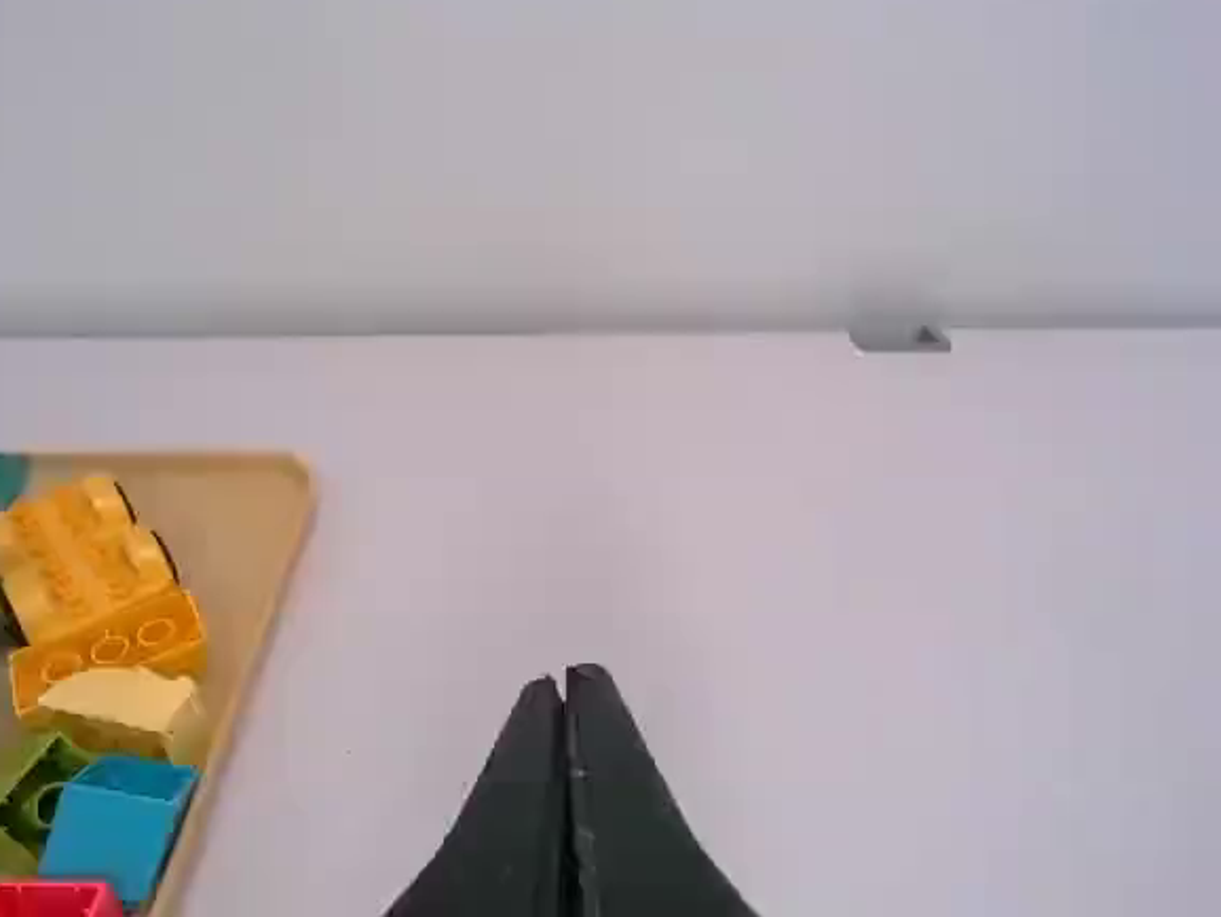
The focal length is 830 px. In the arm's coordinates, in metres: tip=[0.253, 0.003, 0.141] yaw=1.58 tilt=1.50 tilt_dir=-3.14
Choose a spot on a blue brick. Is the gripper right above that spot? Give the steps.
Blue brick: pixel (117, 831)
Where the gripper would land: below the picture
Gap right in the picture ≈ -0.132 m
Gap up in the picture ≈ 0.082 m
Picture right, in the arm's axes = (cos(yaw), sin(yaw)) = (cos(1.58), sin(1.58)) = (-0.009, 1.000)
Picture up, in the arm's axes = (-sin(yaw), cos(yaw)) = (-1.000, -0.009)
Move = gap right × picture right + gap up × picture up = -0.132 × (-0.009, 1.000) + 0.082 × (-1.000, -0.009) = (-0.081, -0.133) m
Target = tip + move = (0.253, 0.003) + (-0.081, -0.133) = (0.172, -0.130) m
Length of the move = √((-0.081)² + (-0.133)²) = 0.156 m
Lined up (within 0.02 m)? 0.156 ≥ 0.02, so no
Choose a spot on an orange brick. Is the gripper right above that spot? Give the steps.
Orange brick: pixel (140, 632)
Where the gripper would land: below the picture
Gap right in the picture ≈ -0.161 m
Gap up in the picture ≈ 0.162 m
Picture right, in the arm's axes = (cos(yaw), sin(yaw)) = (cos(1.58), sin(1.58)) = (-0.009, 1.000)
Picture up, in the arm's axes = (-sin(yaw), cos(yaw)) = (-1.000, -0.009)
Move = gap right × picture right + gap up × picture up = -0.161 × (-0.009, 1.000) + 0.162 × (-1.000, -0.009) = (-0.161, -0.162) m
Target = tip + move = (0.253, 0.003) + (-0.161, -0.162) = (0.092, -0.159) m
Length of the move = √((-0.161)² + (-0.162)²) = 0.228 m
Lined up (within 0.02 m)? 0.228 ≥ 0.02, so no
